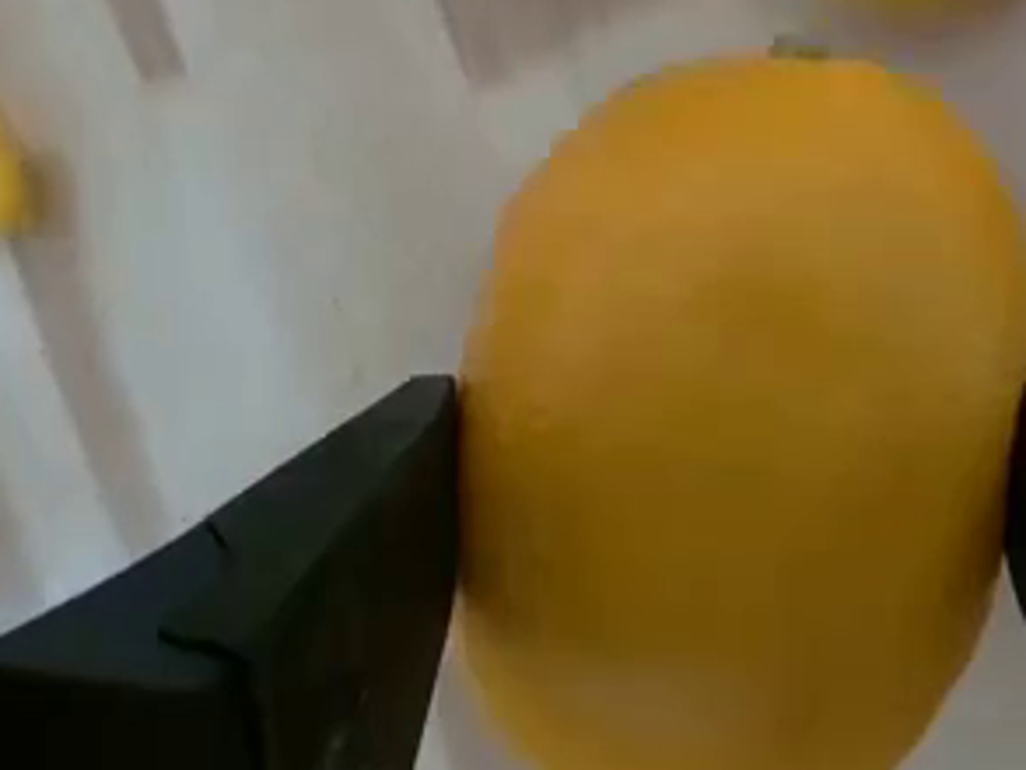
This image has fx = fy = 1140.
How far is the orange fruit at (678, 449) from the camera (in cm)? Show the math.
Physical span ≈ 4.7 cm
Opposite edges: (463, 449), (1010, 449)
Apparent span = 1010 - 463 = 547 px
Depth = focal length · physical span / apparent span = 1140 · 4.7 / 547 = 9.8 cm
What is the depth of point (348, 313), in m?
0.17
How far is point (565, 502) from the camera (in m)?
0.09
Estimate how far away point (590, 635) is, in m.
0.09
